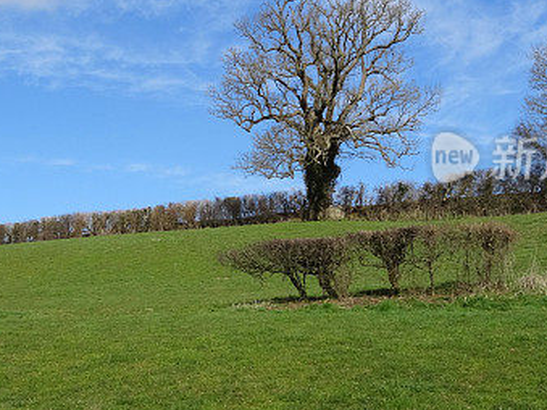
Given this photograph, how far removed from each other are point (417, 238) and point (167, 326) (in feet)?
23.5

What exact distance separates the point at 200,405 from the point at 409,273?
11110 millimetres

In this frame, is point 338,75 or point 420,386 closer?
point 420,386

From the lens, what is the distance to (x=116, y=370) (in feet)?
45.7

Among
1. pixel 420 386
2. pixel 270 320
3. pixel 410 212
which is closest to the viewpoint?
pixel 420 386

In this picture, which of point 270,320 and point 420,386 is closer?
point 420,386

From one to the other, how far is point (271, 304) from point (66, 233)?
3402cm

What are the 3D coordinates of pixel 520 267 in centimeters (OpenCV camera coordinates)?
(763, 192, 2532)

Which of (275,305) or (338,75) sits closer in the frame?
(275,305)

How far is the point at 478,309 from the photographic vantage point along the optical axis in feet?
59.9

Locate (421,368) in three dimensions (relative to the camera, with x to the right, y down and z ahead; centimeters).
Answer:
(235, 268, 1296)

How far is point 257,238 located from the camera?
3854 cm

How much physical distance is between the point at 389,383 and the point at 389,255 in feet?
28.7

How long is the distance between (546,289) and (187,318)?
29.2 ft

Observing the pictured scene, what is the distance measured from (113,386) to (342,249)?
9301 mm

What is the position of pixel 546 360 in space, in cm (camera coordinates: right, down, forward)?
(424, 246, 1292)

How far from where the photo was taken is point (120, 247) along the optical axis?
3990cm

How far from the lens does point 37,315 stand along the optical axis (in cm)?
2162

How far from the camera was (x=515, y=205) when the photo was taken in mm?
45715

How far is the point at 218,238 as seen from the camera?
40009 mm

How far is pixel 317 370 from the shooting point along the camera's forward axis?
13175 millimetres

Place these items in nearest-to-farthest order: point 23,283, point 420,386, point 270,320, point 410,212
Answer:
point 420,386, point 270,320, point 23,283, point 410,212

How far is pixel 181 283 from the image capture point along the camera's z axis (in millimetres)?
28895
